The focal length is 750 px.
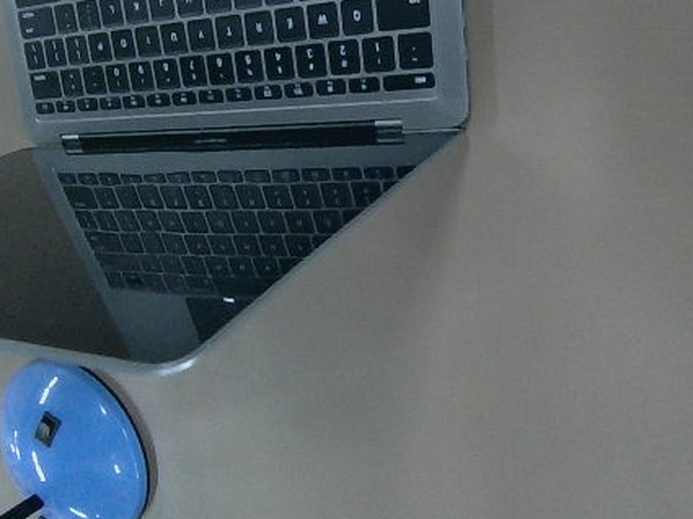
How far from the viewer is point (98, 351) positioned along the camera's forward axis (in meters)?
0.20

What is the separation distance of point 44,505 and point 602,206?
450 mm

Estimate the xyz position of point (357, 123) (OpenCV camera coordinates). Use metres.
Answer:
(0.006, -0.067, 0.368)

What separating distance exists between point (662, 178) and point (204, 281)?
0.653ft

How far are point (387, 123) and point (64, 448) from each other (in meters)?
0.34

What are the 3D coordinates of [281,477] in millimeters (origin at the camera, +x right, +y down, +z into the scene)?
(-40, 134, 474)

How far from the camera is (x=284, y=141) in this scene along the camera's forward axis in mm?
393

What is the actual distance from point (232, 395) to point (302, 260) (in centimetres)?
26.6

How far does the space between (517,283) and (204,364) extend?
0.710ft

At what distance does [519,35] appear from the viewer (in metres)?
0.32

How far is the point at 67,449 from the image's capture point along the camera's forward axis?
0.54 meters

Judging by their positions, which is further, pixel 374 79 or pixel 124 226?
pixel 374 79

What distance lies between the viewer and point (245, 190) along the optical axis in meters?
0.32

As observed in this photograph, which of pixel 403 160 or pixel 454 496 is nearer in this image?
pixel 403 160

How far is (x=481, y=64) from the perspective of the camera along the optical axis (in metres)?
0.34

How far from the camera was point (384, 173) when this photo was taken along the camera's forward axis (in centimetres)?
30.1

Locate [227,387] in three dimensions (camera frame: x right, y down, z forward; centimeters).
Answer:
(-7.4, 7.9, 47.6)

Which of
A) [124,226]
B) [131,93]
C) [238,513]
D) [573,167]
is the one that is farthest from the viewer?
[238,513]

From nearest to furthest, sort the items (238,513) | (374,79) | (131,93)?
(374,79) < (131,93) < (238,513)

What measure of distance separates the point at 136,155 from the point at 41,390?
22.0 centimetres

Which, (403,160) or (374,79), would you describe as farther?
(374,79)

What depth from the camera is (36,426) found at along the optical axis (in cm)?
54.5

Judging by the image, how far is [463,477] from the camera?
1.333 feet
